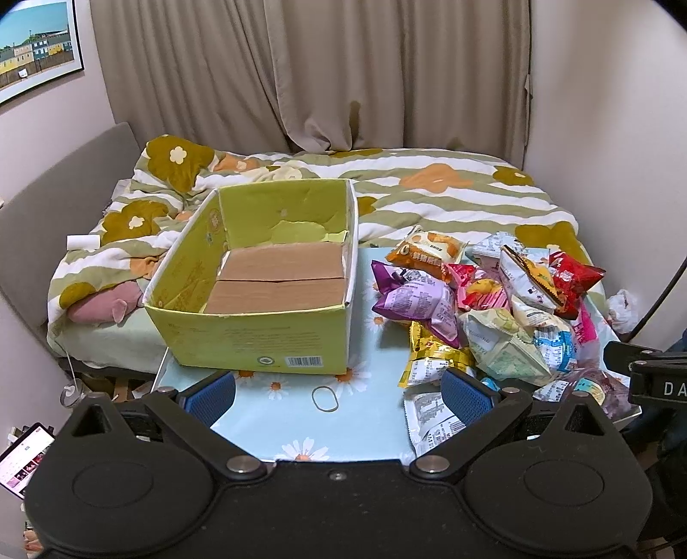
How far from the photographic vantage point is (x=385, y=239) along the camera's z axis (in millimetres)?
907

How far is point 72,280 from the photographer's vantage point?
28.45 inches

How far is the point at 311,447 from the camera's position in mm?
333

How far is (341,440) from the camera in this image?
339 mm

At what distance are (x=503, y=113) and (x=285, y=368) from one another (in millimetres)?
1658

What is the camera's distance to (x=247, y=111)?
4.499ft

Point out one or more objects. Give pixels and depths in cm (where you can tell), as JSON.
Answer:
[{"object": "rubber band", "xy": [324, 397]}, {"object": "green cardboard box", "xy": [258, 339], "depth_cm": 34.6}, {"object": "bed", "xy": [430, 189], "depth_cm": 109.2}]

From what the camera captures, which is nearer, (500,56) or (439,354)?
(439,354)

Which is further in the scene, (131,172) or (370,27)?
(131,172)

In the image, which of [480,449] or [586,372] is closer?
[480,449]

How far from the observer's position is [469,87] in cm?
121.4

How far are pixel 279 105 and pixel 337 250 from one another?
1.054 metres

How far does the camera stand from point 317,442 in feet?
1.114

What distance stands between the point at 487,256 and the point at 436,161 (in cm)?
92.0

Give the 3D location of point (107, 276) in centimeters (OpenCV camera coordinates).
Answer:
(-69.1, -6.4, 77.0)

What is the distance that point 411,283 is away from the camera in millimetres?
400

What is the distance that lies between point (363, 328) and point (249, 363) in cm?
16.9

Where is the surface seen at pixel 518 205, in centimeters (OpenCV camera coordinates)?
(65.5, -33.8, 99.9)
